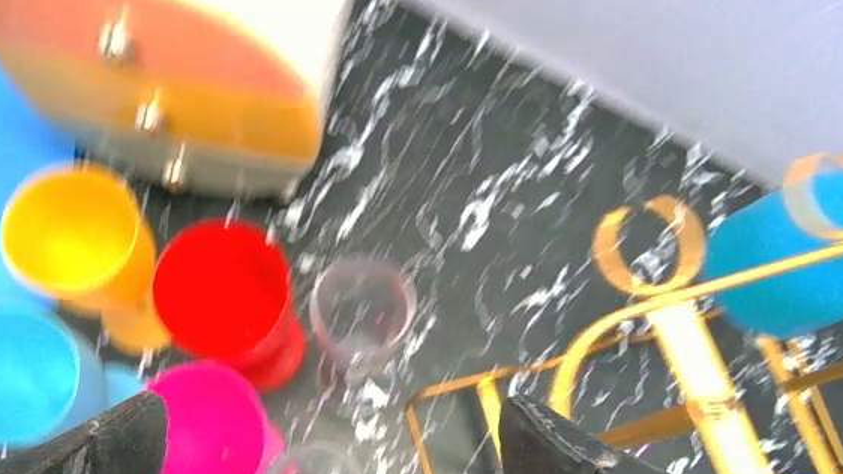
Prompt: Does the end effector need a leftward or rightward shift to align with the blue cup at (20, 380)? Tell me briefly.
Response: Going by the photo, left.

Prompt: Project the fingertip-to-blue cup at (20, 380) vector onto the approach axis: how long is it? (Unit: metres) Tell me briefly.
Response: 0.168 m ahead.

